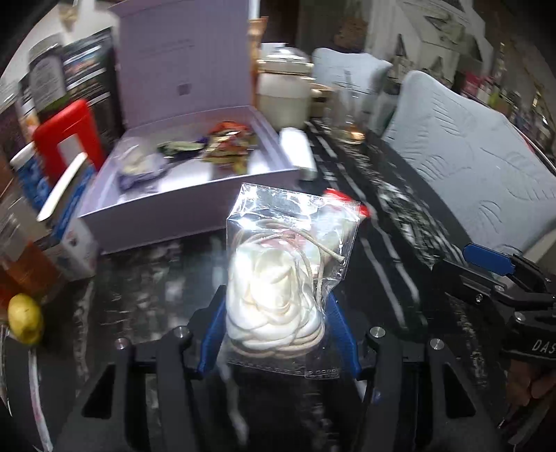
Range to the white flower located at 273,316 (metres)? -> 0.091 metres.
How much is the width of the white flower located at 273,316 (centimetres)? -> 4.3 centimetres.
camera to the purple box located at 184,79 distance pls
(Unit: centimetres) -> 24.8 centimetres.
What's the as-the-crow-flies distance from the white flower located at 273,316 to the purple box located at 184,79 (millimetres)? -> 356 millimetres.
